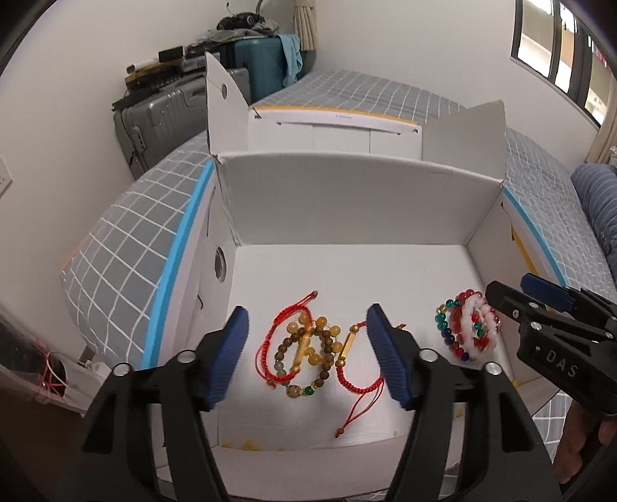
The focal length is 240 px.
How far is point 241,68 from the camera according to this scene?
2.138 ft

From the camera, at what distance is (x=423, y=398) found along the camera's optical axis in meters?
0.06

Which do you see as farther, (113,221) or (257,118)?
(257,118)

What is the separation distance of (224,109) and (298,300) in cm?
22.5

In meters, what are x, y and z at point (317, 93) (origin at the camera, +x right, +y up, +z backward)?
(0.043, 0.621, -0.771)

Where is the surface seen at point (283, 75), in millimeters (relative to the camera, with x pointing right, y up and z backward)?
(-98, 766, -809)

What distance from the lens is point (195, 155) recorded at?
0.41m

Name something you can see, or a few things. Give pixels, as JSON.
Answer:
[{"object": "cord-and-bead bracelets", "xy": [309, 350]}, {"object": "glass-bead bracelets", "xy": [469, 330]}]

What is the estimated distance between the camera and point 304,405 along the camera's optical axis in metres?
0.17

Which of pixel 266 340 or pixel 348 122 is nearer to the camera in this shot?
pixel 266 340

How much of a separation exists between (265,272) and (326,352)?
4.34 inches

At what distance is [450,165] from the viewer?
0.33 m

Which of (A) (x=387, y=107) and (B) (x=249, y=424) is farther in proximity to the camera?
(A) (x=387, y=107)

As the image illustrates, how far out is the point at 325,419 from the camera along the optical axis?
16.5 cm

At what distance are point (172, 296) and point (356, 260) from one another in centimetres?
20.7

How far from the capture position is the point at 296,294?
0.790ft

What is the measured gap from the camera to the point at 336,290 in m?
0.25

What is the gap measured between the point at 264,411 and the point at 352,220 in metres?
0.21
